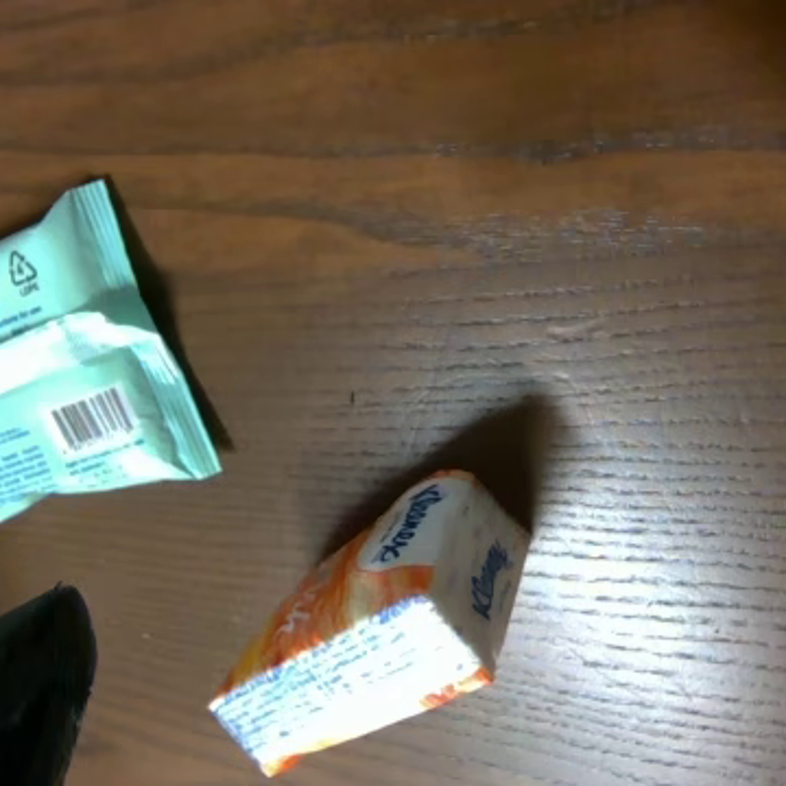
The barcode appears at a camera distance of 200 mm.
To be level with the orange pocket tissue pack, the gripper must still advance 36 mm.
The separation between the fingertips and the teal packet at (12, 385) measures 167 mm.
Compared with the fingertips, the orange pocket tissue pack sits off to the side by 10 mm to the left.
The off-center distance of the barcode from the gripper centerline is 96 mm to the left.
